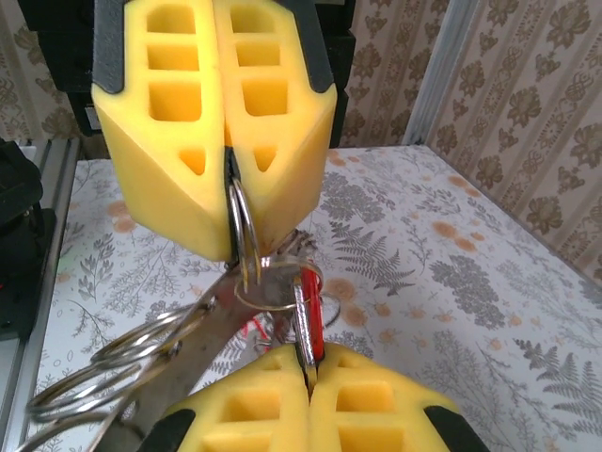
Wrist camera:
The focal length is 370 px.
**Question:** What's the camera's distance to the key @ (x=311, y=320)? Report lengths in cm.
**Answer:** 8.5cm

**Question:** Find the depth of the spot at pixel (x=420, y=36). Report lengths in cm.
**Answer:** 76.2cm

**Question:** Tell me how far into the scene the spot at pixel (x=254, y=74) sits, measured from the camera. Report lengths in cm.
**Answer:** 8.0cm

**Question:** How far away from the viewer does the spot at pixel (x=41, y=348) sit? Report lengths in cm.
**Answer:** 35.0cm

**Question:** Need depth of the spot at pixel (x=293, y=390) from the camera. Report lengths in cm.
**Answer:** 7.0cm

**Question:** What is the Euclidean distance between the spot at pixel (x=41, y=348) and the key @ (x=311, y=320)? Report lengths in cm.
**Answer:** 38.0cm

**Question:** How far from the spot at pixel (x=420, y=36) is the spot at pixel (x=123, y=242)? Report lengths in cm.
**Answer:** 69.8cm

